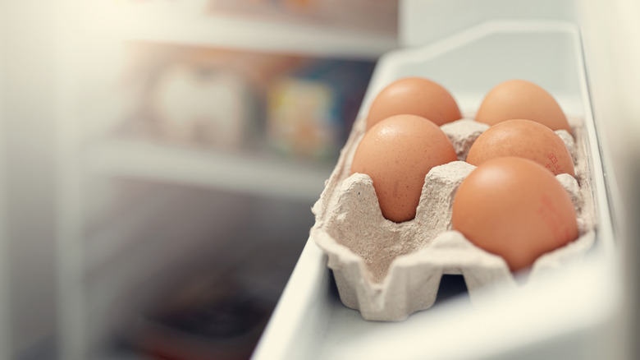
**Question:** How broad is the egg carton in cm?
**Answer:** Approx. 10cm

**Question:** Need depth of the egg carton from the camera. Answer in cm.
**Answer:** Approx. 37cm

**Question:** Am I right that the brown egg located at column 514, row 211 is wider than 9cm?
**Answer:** No

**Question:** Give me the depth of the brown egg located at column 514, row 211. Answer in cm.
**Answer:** Approx. 32cm

